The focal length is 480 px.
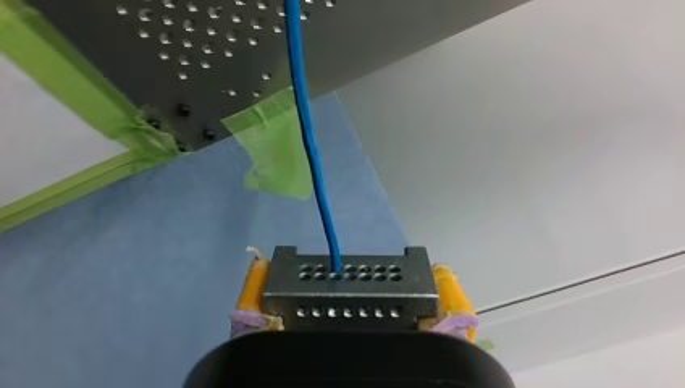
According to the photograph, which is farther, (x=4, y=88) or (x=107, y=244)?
(x=107, y=244)

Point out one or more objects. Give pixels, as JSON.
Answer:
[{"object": "connector", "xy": [348, 280]}]

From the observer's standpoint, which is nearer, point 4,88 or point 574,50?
point 4,88

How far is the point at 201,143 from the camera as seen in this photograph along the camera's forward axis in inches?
16.35

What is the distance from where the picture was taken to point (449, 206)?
1.890 feet

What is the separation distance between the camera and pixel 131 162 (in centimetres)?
43.5

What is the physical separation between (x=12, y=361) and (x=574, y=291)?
0.771 metres

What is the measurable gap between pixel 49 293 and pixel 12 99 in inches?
12.34

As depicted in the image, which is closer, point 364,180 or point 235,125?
point 235,125

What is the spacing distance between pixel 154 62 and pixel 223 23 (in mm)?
60

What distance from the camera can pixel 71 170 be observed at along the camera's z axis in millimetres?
432

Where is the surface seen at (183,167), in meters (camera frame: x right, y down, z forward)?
(-0.182, -0.046, 0.549)

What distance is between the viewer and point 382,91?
0.431 m

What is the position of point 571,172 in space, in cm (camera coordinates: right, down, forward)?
(24.6, -3.9, 53.0)

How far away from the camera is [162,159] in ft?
1.403

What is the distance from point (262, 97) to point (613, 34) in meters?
0.277

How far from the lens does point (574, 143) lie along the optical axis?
19.26 inches

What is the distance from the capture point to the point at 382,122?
1.523 ft
